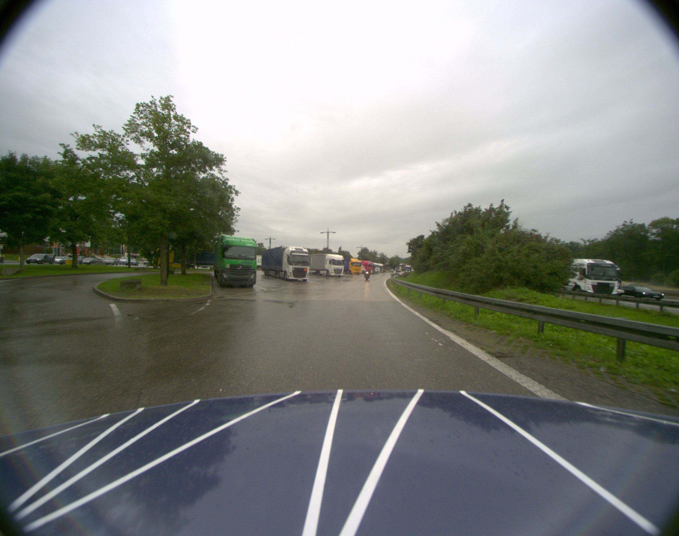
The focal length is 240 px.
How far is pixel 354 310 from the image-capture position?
9357mm

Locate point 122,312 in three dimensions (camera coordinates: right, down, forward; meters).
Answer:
(-8.02, 1.52, 8.75)

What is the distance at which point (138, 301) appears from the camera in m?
10.1

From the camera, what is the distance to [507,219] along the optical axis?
42.5 ft

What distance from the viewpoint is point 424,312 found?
8.93m

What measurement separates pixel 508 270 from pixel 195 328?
40.3 feet

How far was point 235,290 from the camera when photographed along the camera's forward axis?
1662 centimetres

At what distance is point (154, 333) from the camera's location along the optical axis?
6118mm

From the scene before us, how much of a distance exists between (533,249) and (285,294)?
1292cm

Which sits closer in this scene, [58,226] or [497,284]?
[497,284]

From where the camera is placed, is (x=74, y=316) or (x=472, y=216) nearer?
(x=74, y=316)

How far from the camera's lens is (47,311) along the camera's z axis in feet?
28.1

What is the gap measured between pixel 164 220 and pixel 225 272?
4976 millimetres

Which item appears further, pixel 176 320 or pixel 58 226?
pixel 58 226

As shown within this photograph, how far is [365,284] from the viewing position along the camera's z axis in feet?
79.0

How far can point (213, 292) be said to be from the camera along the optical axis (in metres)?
13.8

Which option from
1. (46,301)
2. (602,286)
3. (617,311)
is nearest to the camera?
(46,301)

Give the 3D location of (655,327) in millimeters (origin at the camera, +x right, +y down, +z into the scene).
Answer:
(13708, 2461, 10374)

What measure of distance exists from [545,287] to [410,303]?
17.2 feet

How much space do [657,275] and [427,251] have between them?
105553mm

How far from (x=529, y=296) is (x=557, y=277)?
2281mm

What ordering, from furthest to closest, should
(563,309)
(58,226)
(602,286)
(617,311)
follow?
(58,226), (602,286), (617,311), (563,309)

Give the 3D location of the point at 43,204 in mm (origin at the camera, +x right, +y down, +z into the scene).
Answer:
(-26075, -5789, 20905)
